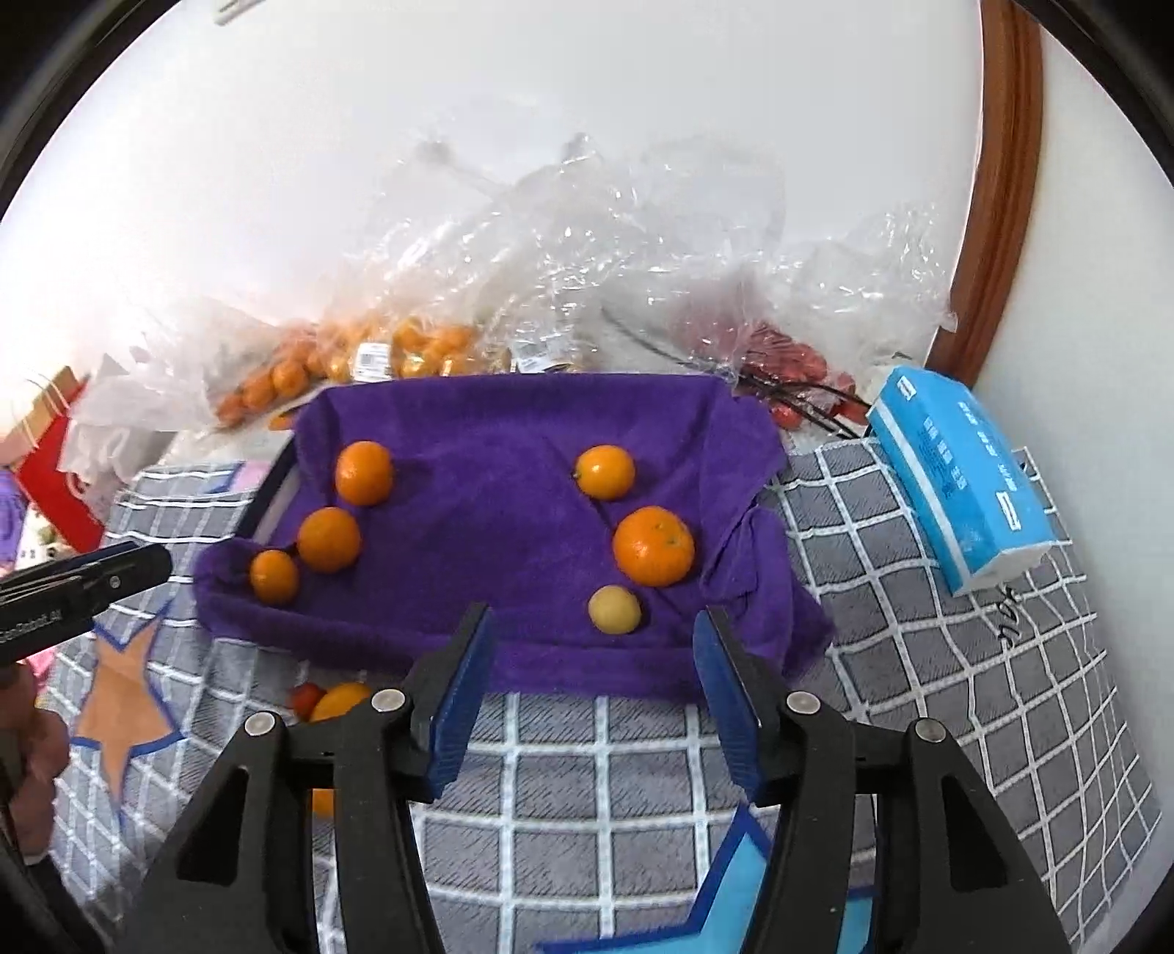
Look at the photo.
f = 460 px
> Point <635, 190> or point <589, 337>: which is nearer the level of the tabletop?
It's point <589, 337>.
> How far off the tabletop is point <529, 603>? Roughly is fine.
Its height is 0 millimetres.
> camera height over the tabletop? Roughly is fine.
The camera is at 213 millimetres.
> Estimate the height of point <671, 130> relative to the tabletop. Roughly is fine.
It's 191 millimetres up.
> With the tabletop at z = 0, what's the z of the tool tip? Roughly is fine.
The tips are 90 millimetres up.
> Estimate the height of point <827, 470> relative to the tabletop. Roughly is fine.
It's 0 millimetres up.
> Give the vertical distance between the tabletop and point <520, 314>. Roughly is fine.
It's 59 millimetres up.
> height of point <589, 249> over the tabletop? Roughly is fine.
Its height is 106 millimetres.
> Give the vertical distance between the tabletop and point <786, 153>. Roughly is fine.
Its height is 181 millimetres.
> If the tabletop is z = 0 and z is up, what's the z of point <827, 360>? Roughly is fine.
Its height is 21 millimetres.
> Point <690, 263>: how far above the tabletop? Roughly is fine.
Its height is 109 millimetres.
